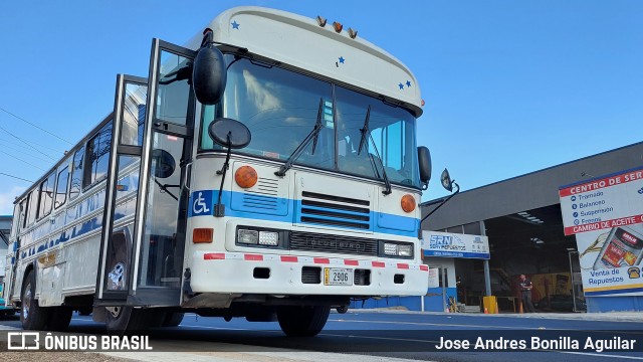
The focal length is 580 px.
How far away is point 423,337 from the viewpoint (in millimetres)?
8500

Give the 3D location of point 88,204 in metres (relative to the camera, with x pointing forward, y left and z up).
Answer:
(7.43, 2.98, -0.30)

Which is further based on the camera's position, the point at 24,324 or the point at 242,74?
the point at 24,324

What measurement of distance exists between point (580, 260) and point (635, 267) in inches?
80.2

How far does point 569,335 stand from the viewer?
8977mm

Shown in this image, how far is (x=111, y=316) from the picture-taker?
6.50m

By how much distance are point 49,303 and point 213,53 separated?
5.02 meters

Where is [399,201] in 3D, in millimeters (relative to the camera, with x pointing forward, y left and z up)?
(6688, -898, -238)

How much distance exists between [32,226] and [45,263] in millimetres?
1965

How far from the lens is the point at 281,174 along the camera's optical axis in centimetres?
572

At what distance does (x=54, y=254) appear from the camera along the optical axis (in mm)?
8508

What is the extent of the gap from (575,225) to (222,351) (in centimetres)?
1812

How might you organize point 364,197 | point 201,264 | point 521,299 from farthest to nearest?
1. point 521,299
2. point 364,197
3. point 201,264

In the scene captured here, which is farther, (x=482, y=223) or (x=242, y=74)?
(x=482, y=223)

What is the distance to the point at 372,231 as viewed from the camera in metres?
6.33

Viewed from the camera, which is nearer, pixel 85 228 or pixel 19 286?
pixel 85 228

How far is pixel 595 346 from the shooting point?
285 inches

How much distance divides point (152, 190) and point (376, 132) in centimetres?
259

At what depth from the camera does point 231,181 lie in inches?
215

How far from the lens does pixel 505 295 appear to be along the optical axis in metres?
35.3

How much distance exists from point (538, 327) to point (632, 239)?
948 centimetres

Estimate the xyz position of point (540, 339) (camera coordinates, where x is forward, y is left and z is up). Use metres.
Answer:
(8.25, -3.11, -2.25)

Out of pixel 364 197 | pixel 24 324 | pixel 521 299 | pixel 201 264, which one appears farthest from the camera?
pixel 521 299
